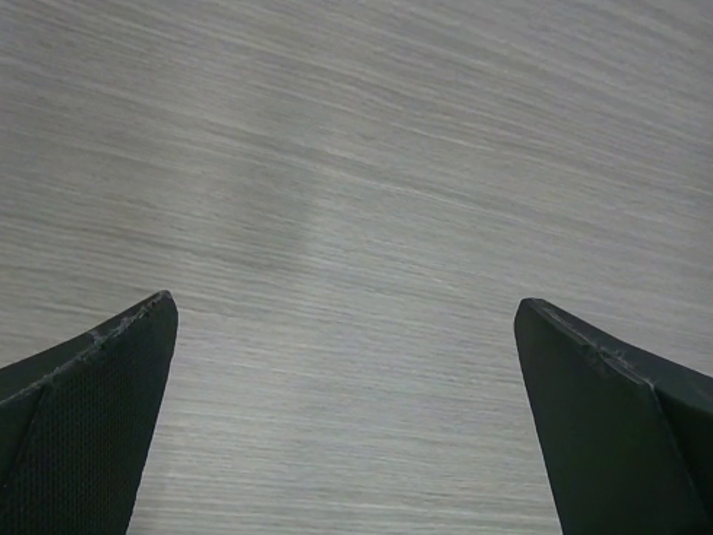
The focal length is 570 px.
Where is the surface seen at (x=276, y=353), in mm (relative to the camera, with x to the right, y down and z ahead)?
(-46, 48, 328)

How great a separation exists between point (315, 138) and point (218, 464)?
0.19 meters

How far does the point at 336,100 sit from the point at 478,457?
243mm

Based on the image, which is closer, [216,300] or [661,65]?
[216,300]

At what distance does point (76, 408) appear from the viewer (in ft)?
0.32

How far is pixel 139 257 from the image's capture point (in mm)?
300

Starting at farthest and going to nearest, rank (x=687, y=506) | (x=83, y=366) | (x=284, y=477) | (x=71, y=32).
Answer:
(x=284, y=477) → (x=71, y=32) → (x=83, y=366) → (x=687, y=506)

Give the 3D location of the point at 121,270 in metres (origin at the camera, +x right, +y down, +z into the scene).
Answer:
(-0.123, 0.001, 0.298)

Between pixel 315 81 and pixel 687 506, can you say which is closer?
pixel 687 506

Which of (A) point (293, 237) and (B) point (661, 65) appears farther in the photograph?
(B) point (661, 65)

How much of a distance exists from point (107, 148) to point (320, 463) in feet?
0.70

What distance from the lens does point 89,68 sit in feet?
0.92

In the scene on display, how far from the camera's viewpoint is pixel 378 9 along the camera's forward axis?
32.0 cm

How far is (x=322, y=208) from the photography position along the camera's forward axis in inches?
12.79

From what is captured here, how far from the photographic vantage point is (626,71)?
373 mm

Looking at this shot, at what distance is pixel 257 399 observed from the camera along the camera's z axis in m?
0.33

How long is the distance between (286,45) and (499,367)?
237 millimetres

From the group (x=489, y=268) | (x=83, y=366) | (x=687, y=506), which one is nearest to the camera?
(x=687, y=506)

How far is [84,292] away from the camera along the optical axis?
0.965 feet

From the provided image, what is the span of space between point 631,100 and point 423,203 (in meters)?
0.17

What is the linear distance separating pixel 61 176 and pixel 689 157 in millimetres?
403

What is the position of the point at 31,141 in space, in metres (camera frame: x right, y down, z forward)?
(-0.161, -0.062, 0.278)

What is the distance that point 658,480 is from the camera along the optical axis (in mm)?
84
